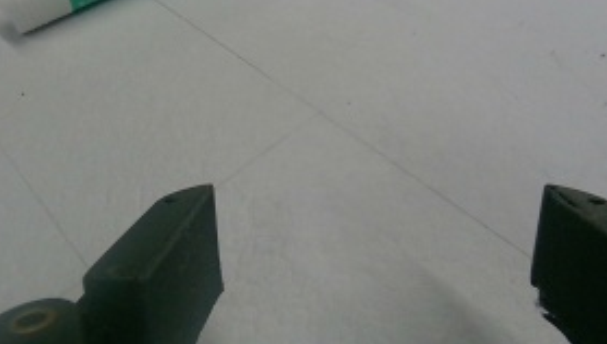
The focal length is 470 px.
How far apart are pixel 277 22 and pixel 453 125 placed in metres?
0.095

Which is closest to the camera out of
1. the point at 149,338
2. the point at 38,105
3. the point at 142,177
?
the point at 149,338

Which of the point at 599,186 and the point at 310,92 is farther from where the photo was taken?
the point at 310,92

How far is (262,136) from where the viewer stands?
0.559ft

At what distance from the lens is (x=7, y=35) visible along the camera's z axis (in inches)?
8.93

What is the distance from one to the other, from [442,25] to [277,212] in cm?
11.5

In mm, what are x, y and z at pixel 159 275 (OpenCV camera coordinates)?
(-21, 15, 71)

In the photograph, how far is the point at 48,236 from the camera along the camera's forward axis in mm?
152

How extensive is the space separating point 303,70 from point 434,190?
75mm

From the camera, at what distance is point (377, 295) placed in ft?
0.421

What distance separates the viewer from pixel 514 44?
0.191m

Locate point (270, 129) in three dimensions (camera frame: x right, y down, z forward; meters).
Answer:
(-0.011, -0.015, 0.172)

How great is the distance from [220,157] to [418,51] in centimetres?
9.2

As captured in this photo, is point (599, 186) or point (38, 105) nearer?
point (599, 186)

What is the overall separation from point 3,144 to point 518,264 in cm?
18.2

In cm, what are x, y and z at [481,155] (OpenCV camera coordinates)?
(6.0, -0.6, 15.6)

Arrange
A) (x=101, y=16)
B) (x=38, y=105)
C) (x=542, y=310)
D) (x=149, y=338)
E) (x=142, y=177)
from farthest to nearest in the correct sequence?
(x=101, y=16) → (x=38, y=105) → (x=142, y=177) → (x=542, y=310) → (x=149, y=338)

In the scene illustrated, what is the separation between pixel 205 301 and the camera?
91mm

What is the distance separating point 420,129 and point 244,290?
8.2 centimetres

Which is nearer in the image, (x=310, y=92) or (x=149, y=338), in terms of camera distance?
(x=149, y=338)

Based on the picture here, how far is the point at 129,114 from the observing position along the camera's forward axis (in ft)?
0.605

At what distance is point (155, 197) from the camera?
0.158 metres

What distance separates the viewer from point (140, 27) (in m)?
0.220
